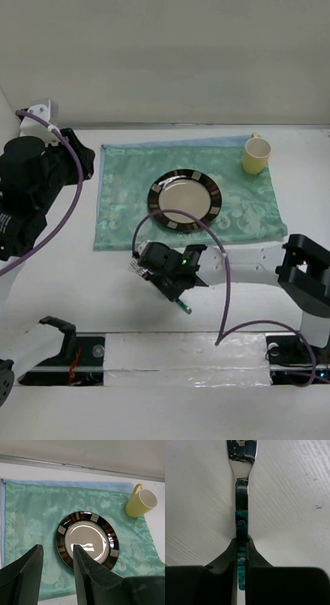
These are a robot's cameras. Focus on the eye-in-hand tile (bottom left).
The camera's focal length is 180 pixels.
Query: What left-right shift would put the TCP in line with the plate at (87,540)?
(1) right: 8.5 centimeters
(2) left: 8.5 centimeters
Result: 1
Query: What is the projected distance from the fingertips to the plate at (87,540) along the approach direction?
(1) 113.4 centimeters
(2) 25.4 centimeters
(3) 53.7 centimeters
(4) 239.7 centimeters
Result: 2
